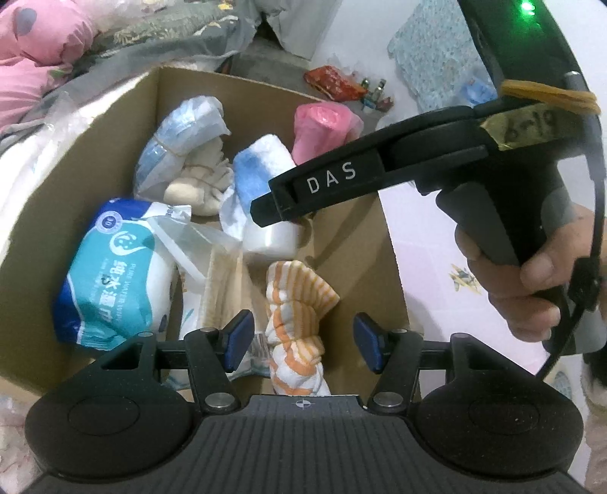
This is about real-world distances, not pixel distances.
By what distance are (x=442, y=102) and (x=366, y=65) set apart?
1.069m

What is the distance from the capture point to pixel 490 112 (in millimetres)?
73

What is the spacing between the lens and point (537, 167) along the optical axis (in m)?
0.078

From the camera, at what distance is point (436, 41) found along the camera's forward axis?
1.341m

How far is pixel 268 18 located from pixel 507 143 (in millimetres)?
3074

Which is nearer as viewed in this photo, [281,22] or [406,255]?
[406,255]

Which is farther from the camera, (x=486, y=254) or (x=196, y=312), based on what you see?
(x=196, y=312)

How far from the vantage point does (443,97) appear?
1322 millimetres

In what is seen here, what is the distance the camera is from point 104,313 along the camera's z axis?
0.446 ft

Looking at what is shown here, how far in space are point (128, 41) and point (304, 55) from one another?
237.0 centimetres

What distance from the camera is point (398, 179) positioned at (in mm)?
89

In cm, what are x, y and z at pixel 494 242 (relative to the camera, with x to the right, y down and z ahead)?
(8.6, -0.4, 10.9)

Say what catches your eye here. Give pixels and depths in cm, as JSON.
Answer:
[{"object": "orange-striped rolled towel", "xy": [296, 326], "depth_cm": 18.9}, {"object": "cardboard box", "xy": [182, 91], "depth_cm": 24.5}]

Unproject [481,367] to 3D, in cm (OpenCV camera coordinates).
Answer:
(5.7, 3.7, 7.3)

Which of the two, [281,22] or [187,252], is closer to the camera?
[187,252]

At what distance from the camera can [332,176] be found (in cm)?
10.3

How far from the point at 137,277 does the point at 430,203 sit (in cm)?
43.2

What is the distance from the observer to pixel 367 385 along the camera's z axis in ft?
0.518
